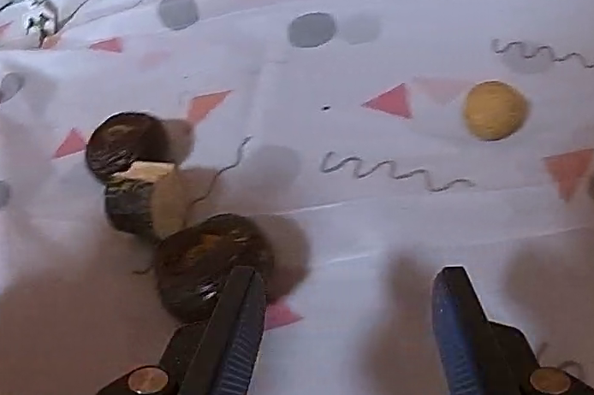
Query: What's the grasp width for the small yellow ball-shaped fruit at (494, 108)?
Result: 28 mm
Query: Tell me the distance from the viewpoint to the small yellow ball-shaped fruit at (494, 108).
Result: 224 mm
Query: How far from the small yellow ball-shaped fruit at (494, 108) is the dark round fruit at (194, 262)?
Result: 139 mm
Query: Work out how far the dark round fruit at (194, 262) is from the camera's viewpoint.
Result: 178 mm
